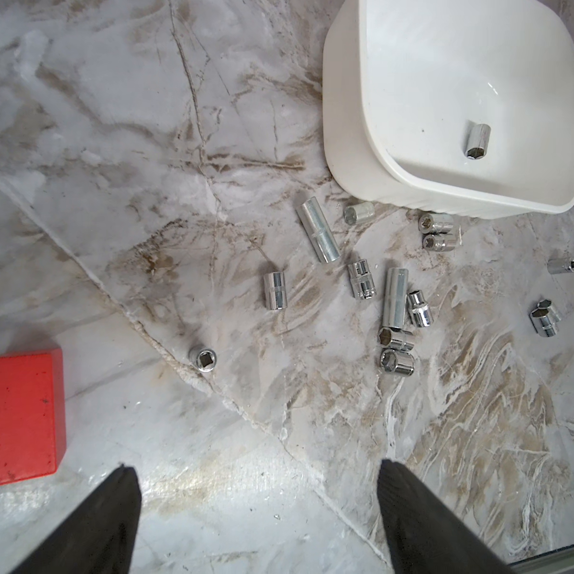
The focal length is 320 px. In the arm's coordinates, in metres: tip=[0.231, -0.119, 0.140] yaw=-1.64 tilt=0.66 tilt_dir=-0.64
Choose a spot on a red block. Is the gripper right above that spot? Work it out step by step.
Red block: at (24, 379)
Going straight down, the gripper lands at: (184, 394)
Error right in the image ≈ -0.083 m
Error up in the image ≈ 0.018 m
Image right, in the arm's axes = (cos(yaw), sin(yaw)) = (cos(-1.64), sin(-1.64)) = (-0.069, -0.998)
Image up, in the arm's axes = (-sin(yaw), cos(yaw)) = (0.998, -0.069)
Move = error right × image right + error up × image up = -0.083 × (-0.069, -0.998) + 0.018 × (0.998, -0.069) = (0.024, 0.082) m
Target = tip + move = (0.231, -0.119) + (0.024, 0.082) = (0.255, -0.037) m
Distance to move = √(0.024² + 0.082²) = 0.085 m
Lined up (within 0.02 m)? 0.085 ≥ 0.02, so no
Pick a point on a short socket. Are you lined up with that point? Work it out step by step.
Short socket: at (397, 361)
Going straight down, the gripper lands at: (184, 394)
Error right in the image ≈ 0.165 m
Error up in the image ≈ 0.013 m
Image right, in the arm's axes = (cos(yaw), sin(yaw)) = (cos(-1.64), sin(-1.64)) = (-0.069, -0.998)
Image up, in the arm's axes = (-sin(yaw), cos(yaw)) = (0.998, -0.069)
Move = error right × image right + error up × image up = 0.165 × (-0.069, -0.998) + 0.013 × (0.998, -0.069) = (0.002, -0.166) m
Target = tip + move = (0.231, -0.119) + (0.002, -0.166) = (0.233, -0.285) m
Distance to move = √(0.002² + (-0.166)²) = 0.166 m
Lined up (within 0.02 m)? 0.166 ≥ 0.02, so no
